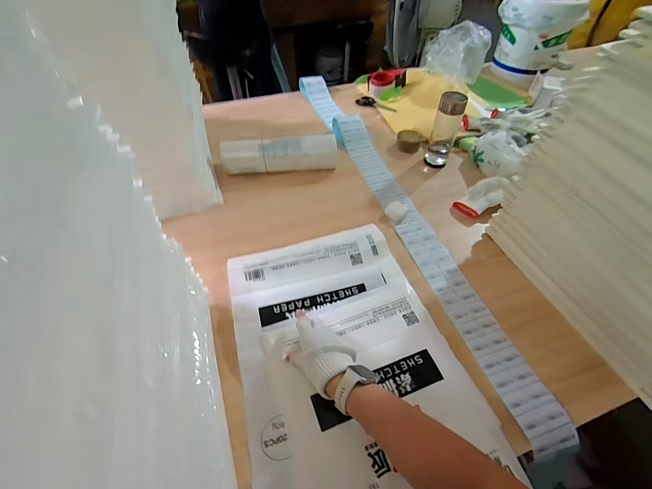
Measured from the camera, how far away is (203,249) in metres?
0.922

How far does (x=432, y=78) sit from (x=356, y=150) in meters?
0.491

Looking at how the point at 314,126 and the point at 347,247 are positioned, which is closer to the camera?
the point at 347,247

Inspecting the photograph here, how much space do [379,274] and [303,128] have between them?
1.922 feet

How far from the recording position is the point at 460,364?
1.719ft

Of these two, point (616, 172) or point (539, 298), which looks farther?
point (539, 298)

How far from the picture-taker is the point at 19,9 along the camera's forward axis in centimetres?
18.7

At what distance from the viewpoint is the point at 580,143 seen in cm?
48.4

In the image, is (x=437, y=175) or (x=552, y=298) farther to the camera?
(x=437, y=175)

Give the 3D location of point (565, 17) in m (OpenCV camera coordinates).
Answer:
(0.805, -0.763, 1.066)

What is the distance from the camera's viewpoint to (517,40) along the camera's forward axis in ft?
3.700

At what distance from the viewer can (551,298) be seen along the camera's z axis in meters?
0.617

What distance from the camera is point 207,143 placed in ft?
3.037

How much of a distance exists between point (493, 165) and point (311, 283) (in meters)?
0.579

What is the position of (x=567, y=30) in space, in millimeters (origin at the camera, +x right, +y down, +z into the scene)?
(821, -729, 1080)

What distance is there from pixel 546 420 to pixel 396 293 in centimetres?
28.9

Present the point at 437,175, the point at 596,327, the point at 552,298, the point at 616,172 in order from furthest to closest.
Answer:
the point at 437,175 > the point at 552,298 > the point at 596,327 > the point at 616,172

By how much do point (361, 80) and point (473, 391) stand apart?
1.108m

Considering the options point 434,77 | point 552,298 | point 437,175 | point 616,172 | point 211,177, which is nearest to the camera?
point 616,172

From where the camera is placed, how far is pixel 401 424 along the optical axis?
36.1cm

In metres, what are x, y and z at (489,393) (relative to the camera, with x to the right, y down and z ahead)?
(0.260, 0.237, 0.504)

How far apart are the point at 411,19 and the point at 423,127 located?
23.69 inches

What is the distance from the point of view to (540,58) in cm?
113.0
